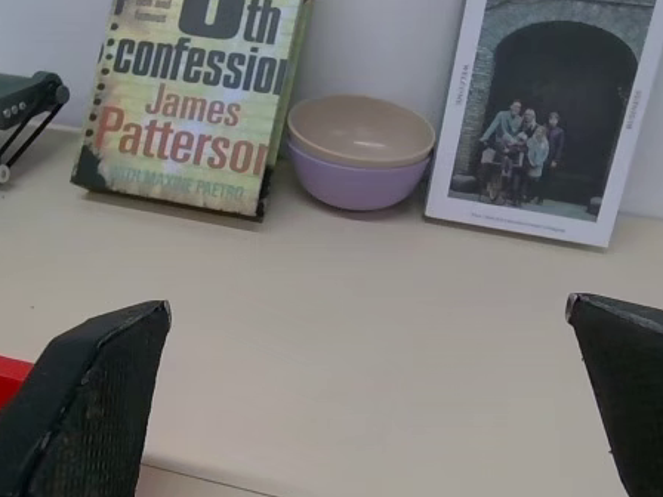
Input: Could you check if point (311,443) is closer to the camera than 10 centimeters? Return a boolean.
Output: false
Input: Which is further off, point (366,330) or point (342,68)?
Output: point (342,68)
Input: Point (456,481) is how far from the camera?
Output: 30.2 centimeters
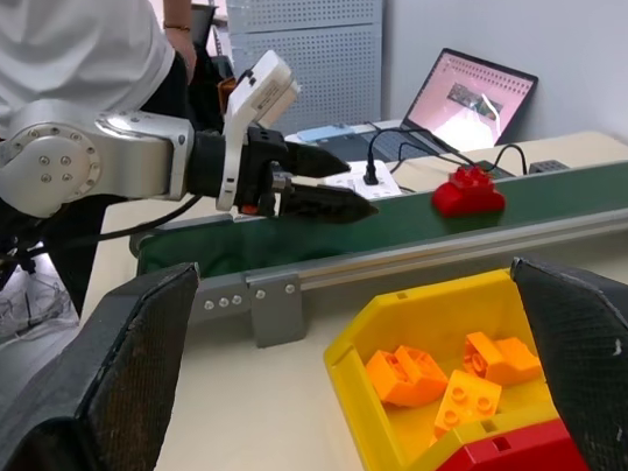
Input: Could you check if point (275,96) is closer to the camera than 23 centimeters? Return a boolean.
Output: false
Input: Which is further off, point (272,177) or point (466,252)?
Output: point (466,252)
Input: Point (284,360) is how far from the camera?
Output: 36.5 centimeters
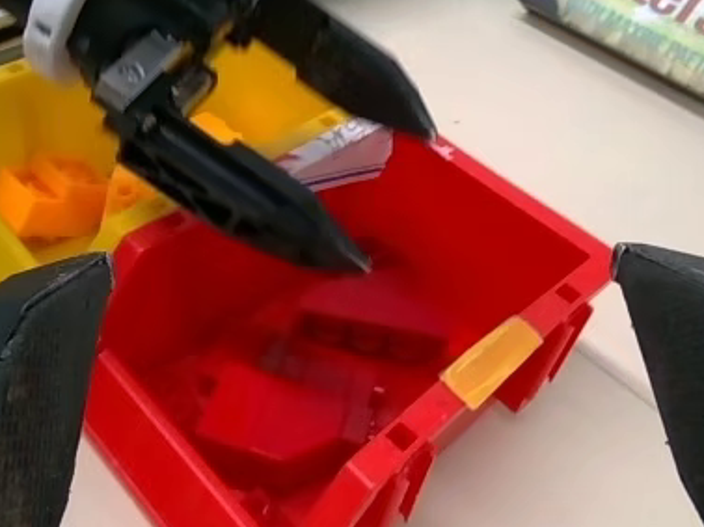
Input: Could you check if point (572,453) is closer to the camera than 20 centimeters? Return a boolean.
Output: false
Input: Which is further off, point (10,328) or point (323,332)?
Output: point (323,332)
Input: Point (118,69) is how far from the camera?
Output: 18.9 centimeters
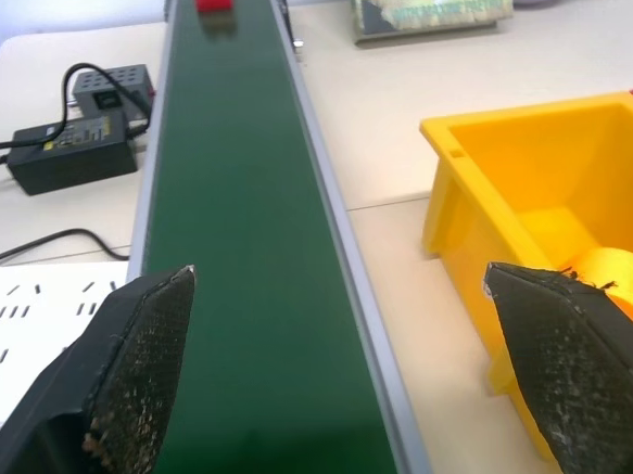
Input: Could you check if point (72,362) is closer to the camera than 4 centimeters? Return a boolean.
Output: false
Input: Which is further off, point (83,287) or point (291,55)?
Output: point (291,55)
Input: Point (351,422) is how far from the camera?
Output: 13.0 centimeters
